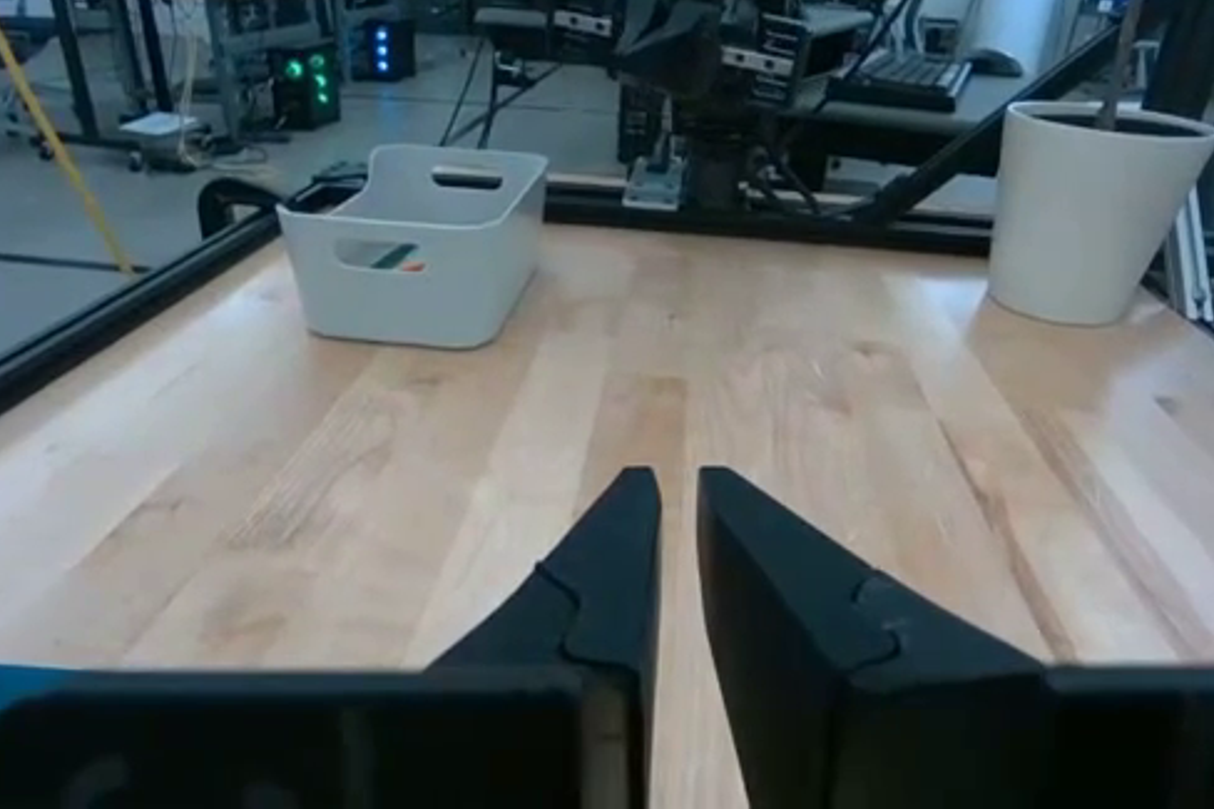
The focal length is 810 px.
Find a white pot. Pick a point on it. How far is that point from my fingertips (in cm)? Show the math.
Where the fingertips would meet: at (683, 509), depth: about 11.0 cm
White pot: at (1095, 185), depth: about 53.5 cm
Forward = object depth - fingertip depth = 53.5 - 11.0 = 42.5 cm
Right of the fingertips: about 31.7 cm
Down from the fingertips: about -14.1 cm
Straight-line distance = sqrt(forward^2 + right^2 + down^2) = sqrt(42.5^2 + 31.7^2 + (-14.1)^2) = 54.9 cm
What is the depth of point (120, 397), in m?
0.439
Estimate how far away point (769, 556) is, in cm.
7.8
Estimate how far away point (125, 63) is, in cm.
429.7
